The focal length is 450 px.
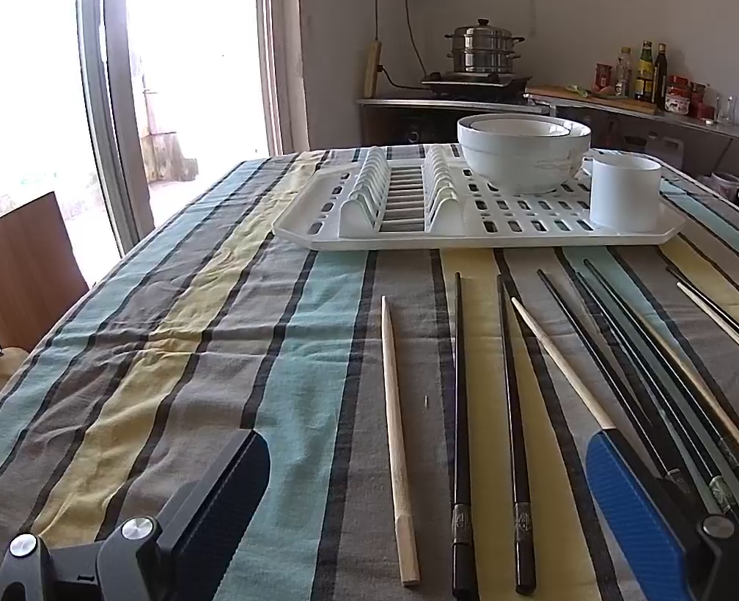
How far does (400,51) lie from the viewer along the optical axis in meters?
1.710

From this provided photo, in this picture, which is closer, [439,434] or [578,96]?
[439,434]

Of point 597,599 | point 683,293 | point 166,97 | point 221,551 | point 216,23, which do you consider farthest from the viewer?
point 166,97

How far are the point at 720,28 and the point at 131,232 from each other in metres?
2.155

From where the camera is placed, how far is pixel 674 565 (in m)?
0.054

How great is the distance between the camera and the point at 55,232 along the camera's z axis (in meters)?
0.898

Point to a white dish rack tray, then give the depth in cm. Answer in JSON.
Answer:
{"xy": [494, 236], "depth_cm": 34.7}

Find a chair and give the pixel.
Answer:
[20, 266]

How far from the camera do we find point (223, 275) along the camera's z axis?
36.5cm

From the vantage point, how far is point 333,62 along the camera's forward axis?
147.2cm

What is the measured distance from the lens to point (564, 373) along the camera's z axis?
0.740 feet

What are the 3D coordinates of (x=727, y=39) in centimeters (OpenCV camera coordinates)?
(130.9, -102.5, 108.4)

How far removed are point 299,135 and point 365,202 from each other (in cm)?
124.2

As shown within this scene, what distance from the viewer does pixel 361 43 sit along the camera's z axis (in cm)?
153.1

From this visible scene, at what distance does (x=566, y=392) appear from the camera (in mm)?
215

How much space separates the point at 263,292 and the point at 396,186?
0.254 meters

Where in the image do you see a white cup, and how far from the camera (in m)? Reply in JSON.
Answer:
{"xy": [624, 191], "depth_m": 0.342}

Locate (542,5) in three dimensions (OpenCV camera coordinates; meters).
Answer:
(0.670, -1.233, 1.473)

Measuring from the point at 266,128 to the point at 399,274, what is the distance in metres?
1.389

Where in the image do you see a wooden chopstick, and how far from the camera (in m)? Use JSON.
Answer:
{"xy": [396, 427], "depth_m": 0.203}
